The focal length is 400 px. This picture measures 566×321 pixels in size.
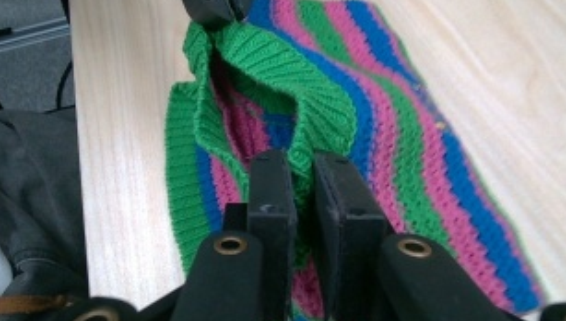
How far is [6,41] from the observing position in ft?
3.819

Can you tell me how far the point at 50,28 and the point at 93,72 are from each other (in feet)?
3.886

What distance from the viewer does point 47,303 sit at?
10.67 inches

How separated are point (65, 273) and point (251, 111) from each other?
21.9 cm

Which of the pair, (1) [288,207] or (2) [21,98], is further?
(2) [21,98]

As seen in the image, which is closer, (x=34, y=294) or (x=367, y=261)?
(x=367, y=261)

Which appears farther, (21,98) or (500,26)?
(21,98)

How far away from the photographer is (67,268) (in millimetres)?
293

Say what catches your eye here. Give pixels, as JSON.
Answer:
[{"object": "knit", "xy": [410, 124]}]

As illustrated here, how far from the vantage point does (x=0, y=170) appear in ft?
1.020

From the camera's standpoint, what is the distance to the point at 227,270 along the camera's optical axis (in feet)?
0.203

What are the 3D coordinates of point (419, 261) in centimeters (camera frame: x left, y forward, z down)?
(-2.2, 6.6, 1.6)

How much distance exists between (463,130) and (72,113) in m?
0.318

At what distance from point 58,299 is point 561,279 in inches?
11.84

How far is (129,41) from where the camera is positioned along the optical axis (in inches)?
9.99

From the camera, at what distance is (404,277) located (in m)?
0.062

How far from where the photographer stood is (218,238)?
0.069m

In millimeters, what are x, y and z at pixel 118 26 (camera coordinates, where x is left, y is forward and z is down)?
(111, 261, -90)
